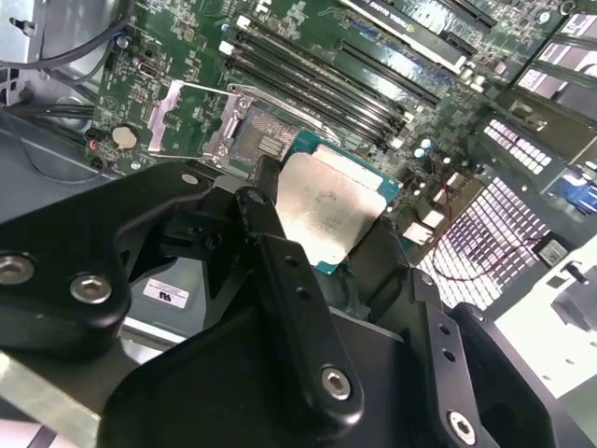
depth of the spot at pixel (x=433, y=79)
11.3 in
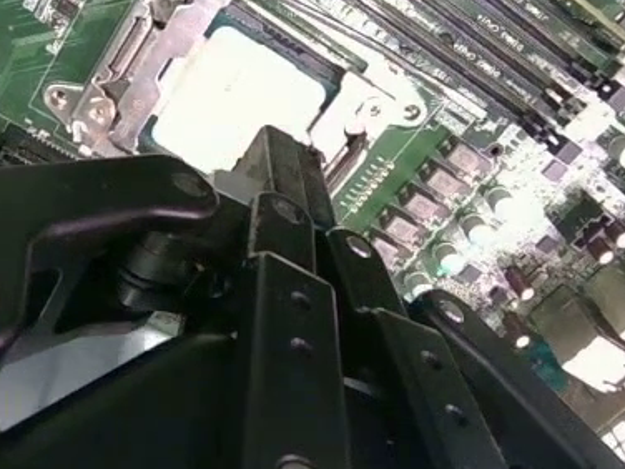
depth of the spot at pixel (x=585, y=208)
9.2 in
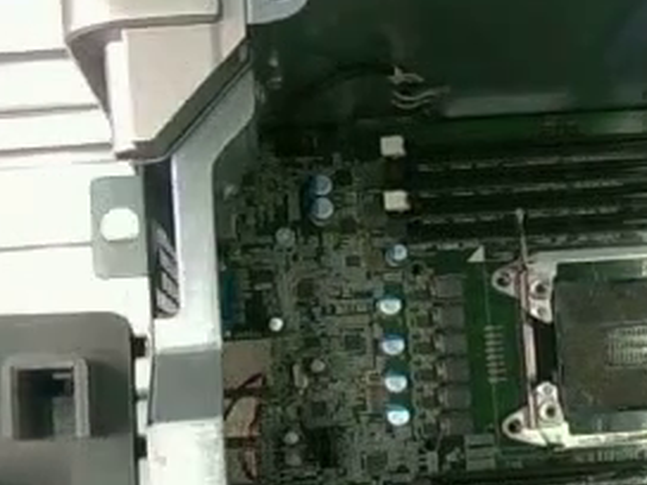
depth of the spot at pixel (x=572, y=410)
13.9 in
